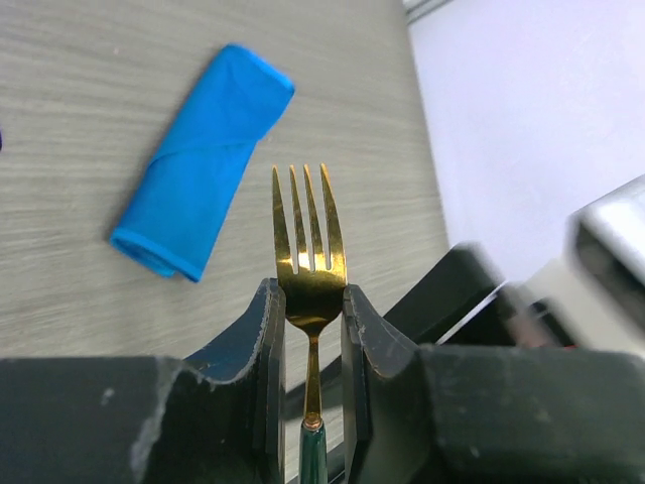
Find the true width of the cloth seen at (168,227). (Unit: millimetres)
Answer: 80 mm
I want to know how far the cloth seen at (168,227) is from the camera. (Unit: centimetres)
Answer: 32.8 cm
